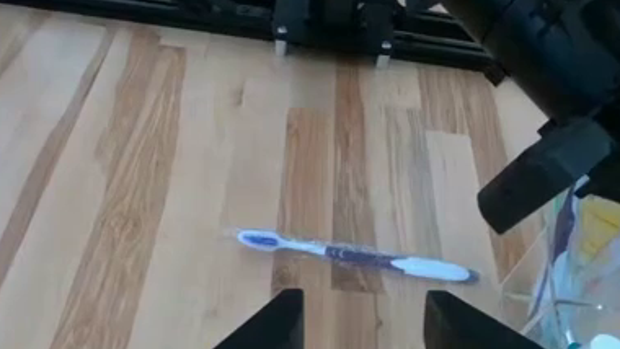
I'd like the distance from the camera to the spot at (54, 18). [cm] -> 54.0
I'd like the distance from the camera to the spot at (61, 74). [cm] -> 48.8
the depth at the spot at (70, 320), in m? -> 0.336
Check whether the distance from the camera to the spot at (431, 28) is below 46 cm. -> No.
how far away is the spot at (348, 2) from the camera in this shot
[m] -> 0.539
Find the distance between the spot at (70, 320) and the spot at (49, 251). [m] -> 0.058
